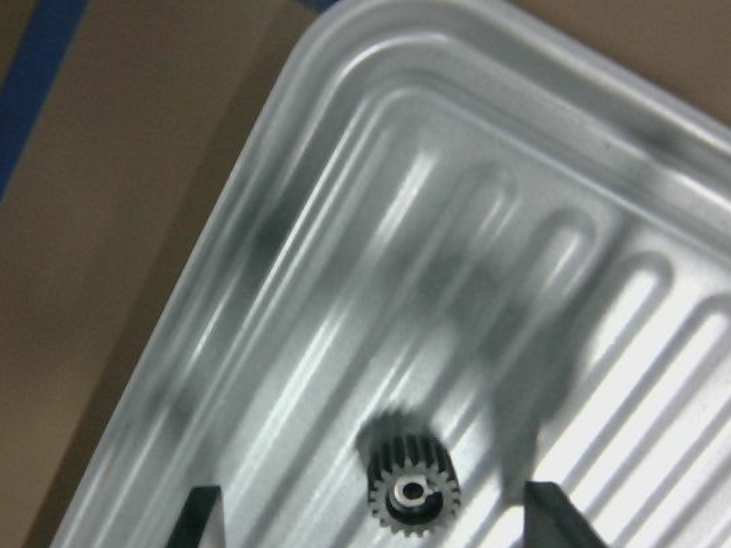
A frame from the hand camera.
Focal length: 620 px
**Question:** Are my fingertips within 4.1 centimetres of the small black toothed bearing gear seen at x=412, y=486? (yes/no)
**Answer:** yes

